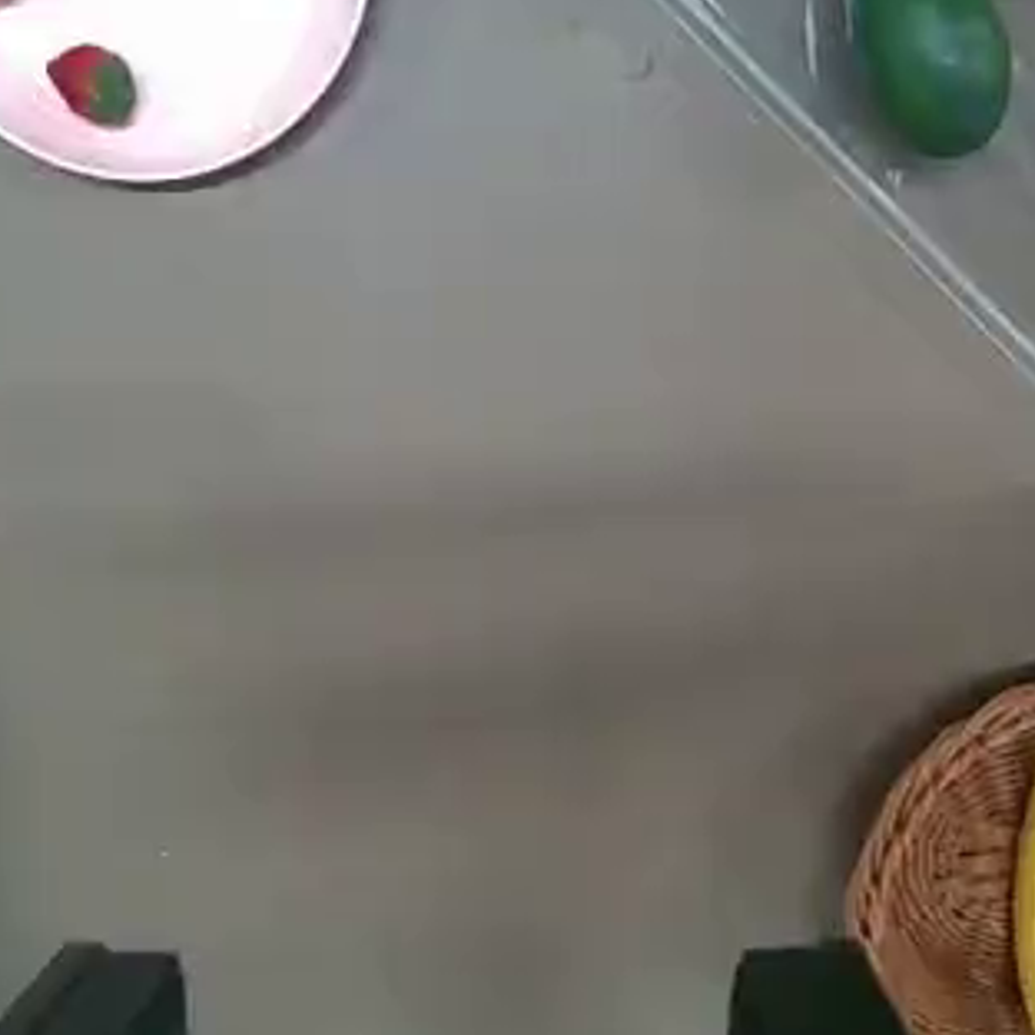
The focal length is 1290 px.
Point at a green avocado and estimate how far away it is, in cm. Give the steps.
Pixel: (927, 28)
Endpoints: (863, 60), (992, 8)
Size in pixels = √((992 - 863)² + (60 - 8)²) = 139 px
Real size ≈ 5.2 cm
Distance = focal length · real size / size in pixels = 1290 · 5.2 / 139 = 48.3 cm
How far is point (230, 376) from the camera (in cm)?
58.8
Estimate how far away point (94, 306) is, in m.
0.575
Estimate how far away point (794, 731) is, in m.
0.656
